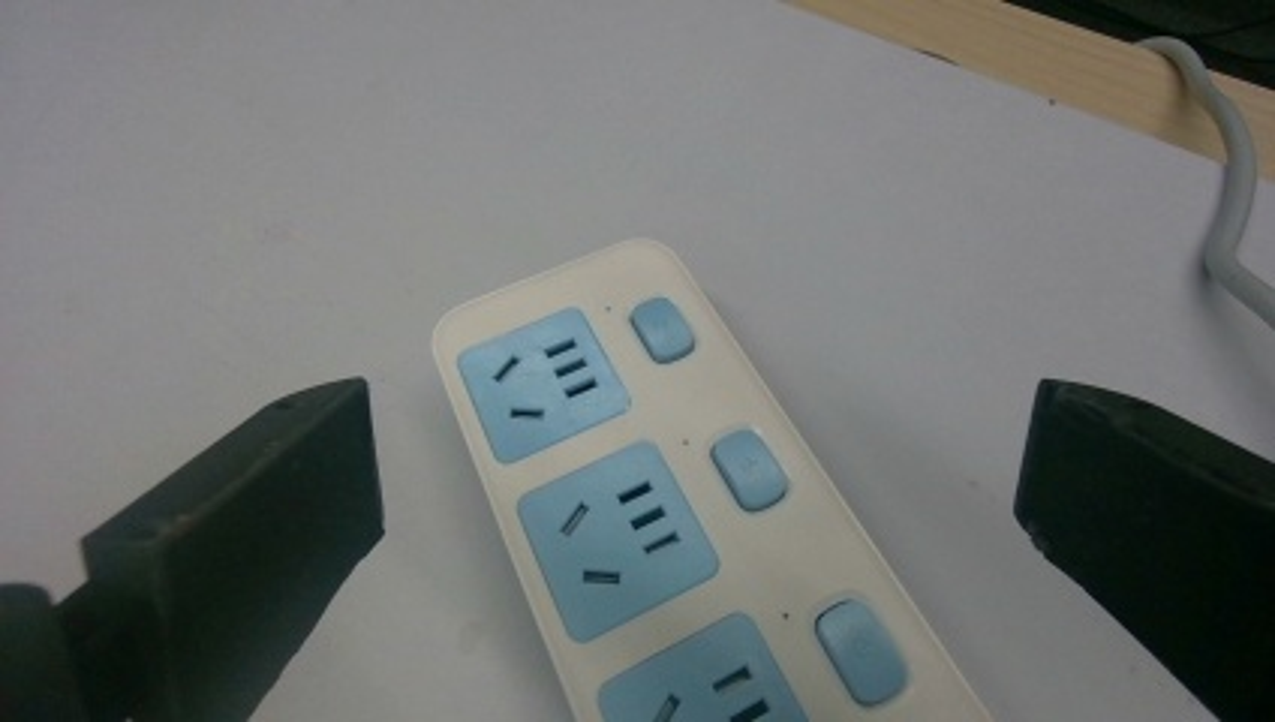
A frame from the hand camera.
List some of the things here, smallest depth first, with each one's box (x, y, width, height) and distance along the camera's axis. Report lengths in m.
white blue power strip: [433, 241, 556, 481], 0.137 m
grey cable: [1137, 36, 138, 292], 0.204 m
light wooden strip: [788, 0, 487, 177], 0.279 m

